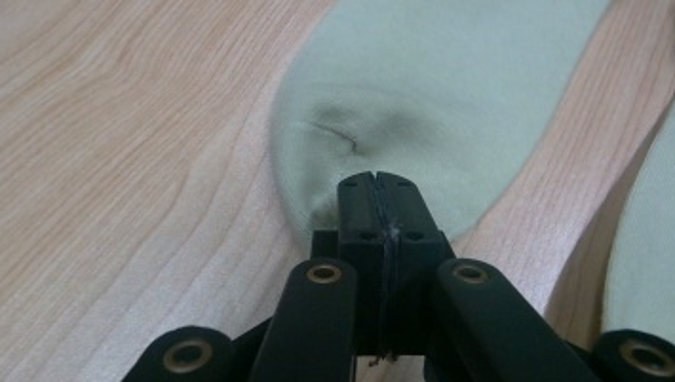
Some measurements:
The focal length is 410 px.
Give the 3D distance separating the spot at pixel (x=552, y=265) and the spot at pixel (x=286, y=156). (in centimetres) I get 7.6 centimetres.
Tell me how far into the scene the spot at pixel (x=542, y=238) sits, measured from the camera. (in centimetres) The depth is 11.1 centimetres.
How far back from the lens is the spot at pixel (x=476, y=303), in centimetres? Roughly 6.4 centimetres from the viewpoint.
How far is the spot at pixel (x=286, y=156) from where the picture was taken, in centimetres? It's 11.0 centimetres away.
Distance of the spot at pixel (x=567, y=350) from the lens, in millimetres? I'd say 54 millimetres.
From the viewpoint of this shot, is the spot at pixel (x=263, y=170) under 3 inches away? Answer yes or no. no
